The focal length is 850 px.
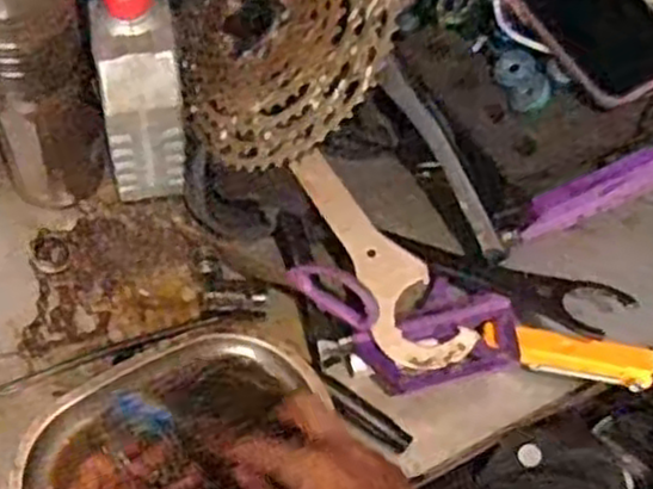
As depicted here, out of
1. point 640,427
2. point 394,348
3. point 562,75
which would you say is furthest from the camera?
point 640,427

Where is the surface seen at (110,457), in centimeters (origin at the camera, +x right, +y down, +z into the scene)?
(-12.9, 12.7, 49.0)

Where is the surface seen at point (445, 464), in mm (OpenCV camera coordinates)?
(82, 152, 592)

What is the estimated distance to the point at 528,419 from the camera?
0.607 meters

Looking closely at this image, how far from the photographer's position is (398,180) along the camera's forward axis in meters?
0.704

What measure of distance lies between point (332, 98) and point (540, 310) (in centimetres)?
20.4

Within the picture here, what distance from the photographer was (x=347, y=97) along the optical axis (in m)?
0.598

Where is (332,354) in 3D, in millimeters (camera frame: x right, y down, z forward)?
(3, 77, 593)

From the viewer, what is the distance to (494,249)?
0.638 meters

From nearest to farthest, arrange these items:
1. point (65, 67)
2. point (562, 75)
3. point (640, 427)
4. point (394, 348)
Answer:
point (65, 67) → point (394, 348) → point (562, 75) → point (640, 427)

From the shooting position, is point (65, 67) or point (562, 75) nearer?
point (65, 67)

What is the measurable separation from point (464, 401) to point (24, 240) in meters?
0.353

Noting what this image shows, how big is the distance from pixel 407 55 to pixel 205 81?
0.150m

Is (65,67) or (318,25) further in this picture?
(318,25)

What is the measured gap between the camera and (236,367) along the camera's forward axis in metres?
0.599

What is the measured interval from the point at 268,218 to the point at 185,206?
7.0 cm

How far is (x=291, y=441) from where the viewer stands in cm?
47.8

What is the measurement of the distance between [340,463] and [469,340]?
166 mm

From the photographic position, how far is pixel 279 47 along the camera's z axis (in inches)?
24.23

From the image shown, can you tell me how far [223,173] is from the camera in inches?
25.20

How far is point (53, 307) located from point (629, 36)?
0.517 m

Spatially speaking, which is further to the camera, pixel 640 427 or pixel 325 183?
pixel 640 427

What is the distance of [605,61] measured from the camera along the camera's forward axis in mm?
790
